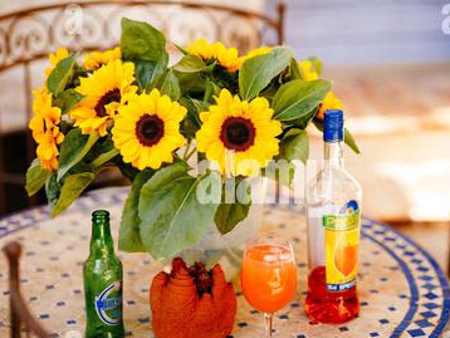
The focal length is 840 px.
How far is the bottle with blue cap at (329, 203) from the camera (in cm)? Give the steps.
Edge pixels: (336, 109), (331, 323)
Real size ≈ 33.3 cm
Size in the image = √((336 − 331)² + (323 − 109)²) = 214 px
Distance from the camera = focal length × real size / size in the image = 840 × 33.3 / 214 = 130.7 cm
